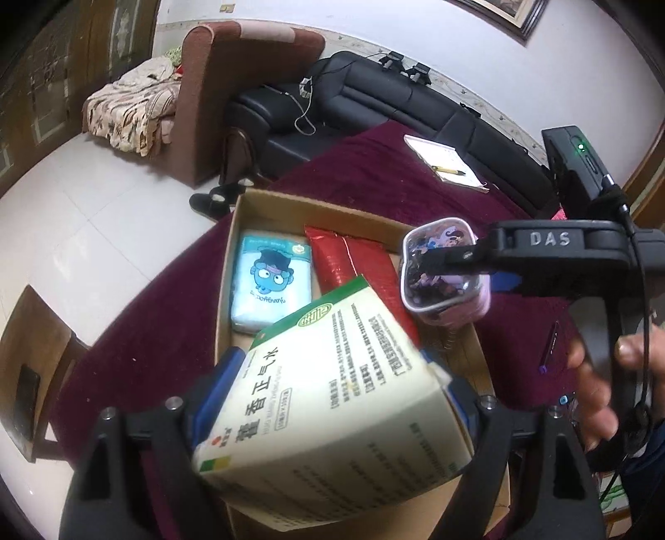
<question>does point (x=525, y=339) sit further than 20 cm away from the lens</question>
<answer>Yes.</answer>
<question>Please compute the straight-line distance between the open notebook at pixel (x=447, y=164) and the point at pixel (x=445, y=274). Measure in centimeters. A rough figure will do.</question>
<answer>~49 cm.</answer>
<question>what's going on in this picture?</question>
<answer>a hand-held gripper is holding a white and green medicine box over an open cardboard box with a few packages in it, on a dark red cloth in a living room.</answer>
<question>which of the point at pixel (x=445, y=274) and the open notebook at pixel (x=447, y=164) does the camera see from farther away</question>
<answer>The open notebook.</answer>
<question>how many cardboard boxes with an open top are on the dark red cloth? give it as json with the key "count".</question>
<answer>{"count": 1}</answer>
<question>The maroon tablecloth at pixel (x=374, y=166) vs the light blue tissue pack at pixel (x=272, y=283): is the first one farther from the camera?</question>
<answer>Yes.</answer>
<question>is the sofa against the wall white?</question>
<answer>no, it's black.</answer>
